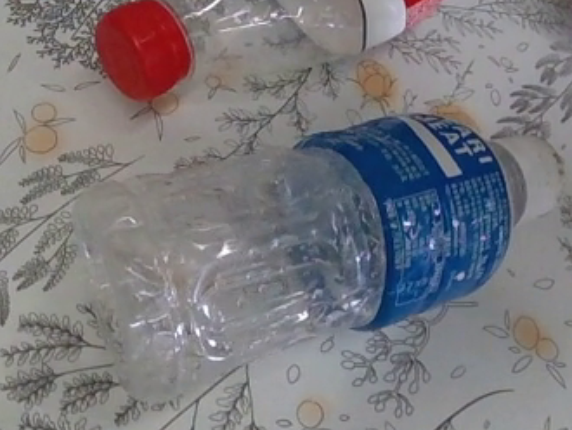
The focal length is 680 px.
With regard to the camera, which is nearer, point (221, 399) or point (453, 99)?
point (221, 399)

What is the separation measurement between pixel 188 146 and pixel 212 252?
0.089 metres

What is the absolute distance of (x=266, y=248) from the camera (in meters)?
0.172

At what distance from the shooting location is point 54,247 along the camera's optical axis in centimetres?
21.5

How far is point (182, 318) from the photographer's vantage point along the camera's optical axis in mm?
160

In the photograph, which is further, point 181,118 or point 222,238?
point 181,118

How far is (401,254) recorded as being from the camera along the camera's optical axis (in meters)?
0.182

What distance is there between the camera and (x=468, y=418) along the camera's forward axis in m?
0.236

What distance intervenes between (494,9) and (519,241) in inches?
4.98

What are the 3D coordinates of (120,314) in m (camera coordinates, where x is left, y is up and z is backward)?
(0.039, -0.024, -0.158)

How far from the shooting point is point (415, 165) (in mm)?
193

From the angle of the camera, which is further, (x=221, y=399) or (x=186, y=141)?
(x=186, y=141)

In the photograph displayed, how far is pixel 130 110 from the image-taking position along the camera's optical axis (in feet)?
0.808

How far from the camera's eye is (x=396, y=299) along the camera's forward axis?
18.8cm

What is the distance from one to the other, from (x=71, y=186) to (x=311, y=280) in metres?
0.098

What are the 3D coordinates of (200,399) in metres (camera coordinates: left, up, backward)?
(0.027, -0.058, -0.209)

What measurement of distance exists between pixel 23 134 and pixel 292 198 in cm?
10.5

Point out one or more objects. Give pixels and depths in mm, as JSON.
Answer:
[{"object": "blue-label bottle", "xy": [297, 252], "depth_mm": 174}]
